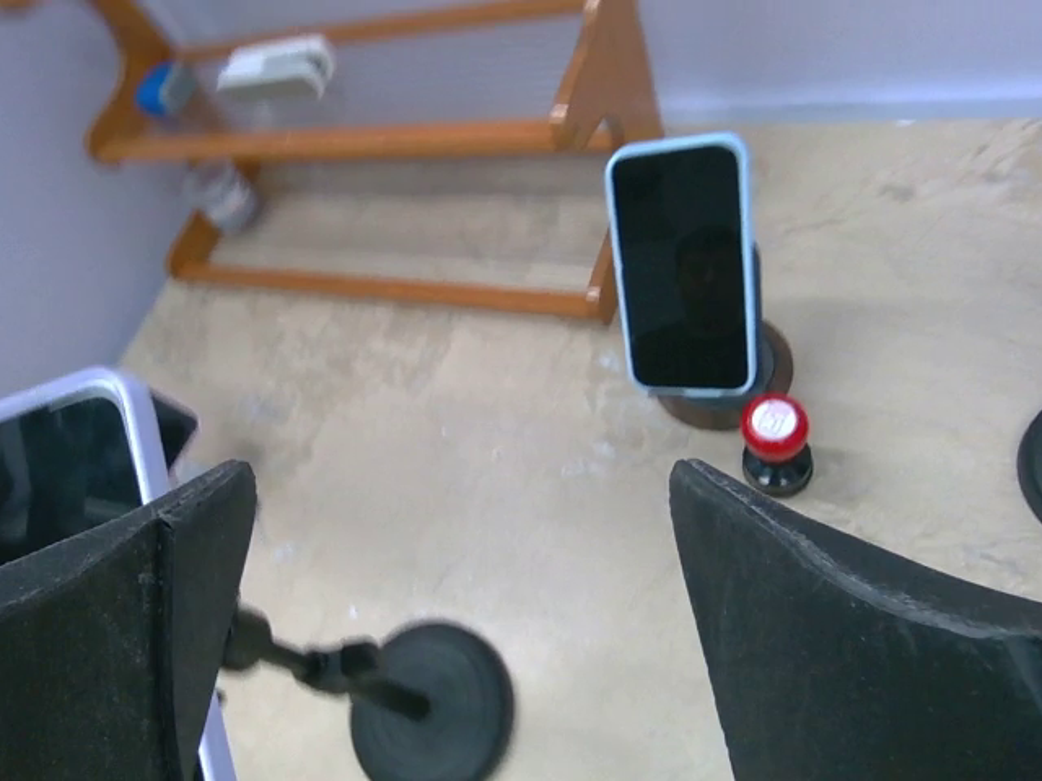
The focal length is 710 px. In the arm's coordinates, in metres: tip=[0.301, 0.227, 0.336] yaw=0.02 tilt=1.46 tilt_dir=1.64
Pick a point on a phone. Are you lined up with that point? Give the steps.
Phone: pixel (673, 178)
Where the gripper would land if it went straight down: (681, 701)
Gap right in the picture ≈ 0.055 m
Gap up in the picture ≈ 0.237 m
Picture right, in the arm's axes = (cos(yaw), sin(yaw)) = (cos(0.02), sin(0.02)) = (1.000, 0.020)
Picture up, in the arm's axes = (-sin(yaw), cos(yaw)) = (-0.020, 1.000)
Move = gap right × picture right + gap up × picture up = 0.055 × (1.000, 0.020) + 0.237 × (-0.020, 1.000) = (0.050, 0.238) m
New position = tip + move = (0.301, 0.227) + (0.050, 0.238) = (0.351, 0.465) m
Distance to move = √(0.050² + 0.238²) = 0.243 m
Lined up (within 0.02 m)? 0.243 ≥ 0.02, so no
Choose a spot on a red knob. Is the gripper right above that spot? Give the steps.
Red knob: pixel (774, 415)
Where the gripper would land if it went straight down: (681, 701)
Gap right in the picture ≈ 0.080 m
Gap up in the picture ≈ 0.130 m
Picture right, in the arm's axes = (cos(yaw), sin(yaw)) = (cos(0.02), sin(0.02)) = (1.000, 0.020)
Picture up, in the arm's axes = (-sin(yaw), cos(yaw)) = (-0.020, 1.000)
Move = gap right × picture right + gap up × picture up = 0.080 × (1.000, 0.020) + 0.130 × (-0.020, 1.000) = (0.077, 0.132) m
New position = tip + move = (0.301, 0.227) + (0.077, 0.132) = (0.378, 0.359) m
Distance to move = √(0.077² + 0.132²) = 0.153 m
Lined up (within 0.02 m)? 0.153 ≥ 0.02, so no
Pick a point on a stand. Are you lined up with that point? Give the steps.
Stand: pixel (429, 687)
Where the gripper would land if it went straight down: (681, 701)
Gap right in the picture ≈ -0.154 m
Gap up in the picture ≈ 0.014 m
Picture right, in the arm's axes = (cos(yaw), sin(yaw)) = (cos(0.02), sin(0.02)) = (1.000, 0.020)
Picture up, in the arm's axes = (-sin(yaw), cos(yaw)) = (-0.020, 1.000)
Move = gap right × picture right + gap up × picture up = -0.154 × (1.000, 0.020) + 0.014 × (-0.020, 1.000) = (-0.154, 0.011) m
New position = tip + move = (0.301, 0.227) + (-0.154, 0.011) = (0.147, 0.238) m
Distance to move = √((-0.154)² + 0.011²) = 0.154 m
Lined up (within 0.02 m)? 0.154 ≥ 0.02, so no
